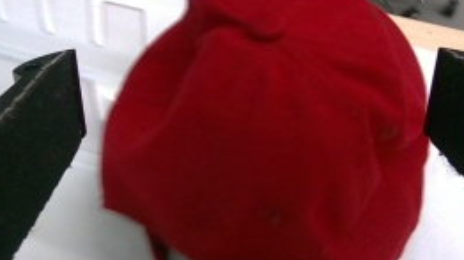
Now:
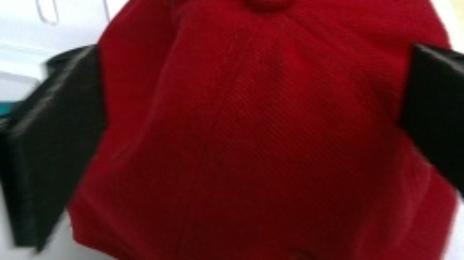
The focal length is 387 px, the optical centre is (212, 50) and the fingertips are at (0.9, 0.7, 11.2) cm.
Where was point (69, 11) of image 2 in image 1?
[116, 36]
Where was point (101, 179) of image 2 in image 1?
[131, 153]
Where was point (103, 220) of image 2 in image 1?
[129, 191]
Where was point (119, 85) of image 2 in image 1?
[151, 93]
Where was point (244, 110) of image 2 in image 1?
[236, 107]
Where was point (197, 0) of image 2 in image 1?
[214, 31]
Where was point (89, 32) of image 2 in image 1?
[128, 54]
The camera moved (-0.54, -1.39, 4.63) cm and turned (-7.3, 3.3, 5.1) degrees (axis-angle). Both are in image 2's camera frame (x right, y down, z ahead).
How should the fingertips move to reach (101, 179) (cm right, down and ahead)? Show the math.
Same point in image 1: (131, 153)
Lens distortion: small
With the camera's turn undone = (131, 153) rotated by (7.3, -3.3, -5.1) degrees = (117, 110)
Disparity in y = 110 - 179 = -69 px
Pixels from centre = 110 - 50 = 60 px
Depth = (focal length * move down - pixels from centre * move ahead) / disparity = (387 * (-1.39) - 60 * 4.63) / (-69) = (-537.93 - 277.8) / (-69) = -815.73 / (-69) = 11.8 cm
Right of the camera = (x - centre x) * depth / focal length = (101 - 212) * 11.8 / 387 = -3.4 cm
Down from the camera = (y - centre y) * depth / focal length = (179 - 50) * 11.8 / 387 = 3.9 cm
From the fingertips = (right, down, depth) - fingertips = (-3.4, 3.9, 11.8) - (0.9, 0.7, 11.2) = (-4.3, 3.2, 0.6) cm
Would the fingertips close on that exact spot? no
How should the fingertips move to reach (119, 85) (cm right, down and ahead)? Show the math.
Same point in image 1: (151, 93)
Lens distortion: small
With the camera's turn undone = (151, 93) rotated by (7.3, -3.3, -5.1) degrees = (130, 50)
Disparity in y = 50 - 85 = -35 px
Pixels from centre = 50 - 50 = 0 px
Depth = (focal length * move down - pixels from centre * move ahead) / disparity = (387 * (-1.39) - 0 * 4.63) / (-35) = (-537.93 - 0) / (-35) = -537.93 / (-35) = 15.4 cm
Right of the camera = (x - centre x) * depth / focal length = (119 - 212) * 15.4 / 387 = -3.7 cm
Down from the camera = (y - centre y) * depth / focal length = (85 - 50) * 15.4 / 387 = 1.4 cm
From the fingertips = (right, down, depth) - fingertips = (-3.7, 1.4, 15.4) - (0.9, 0.7, 11.2) = (-4.6, 0.7, 4.2) cm
Would the fingertips close on that exact spot? no
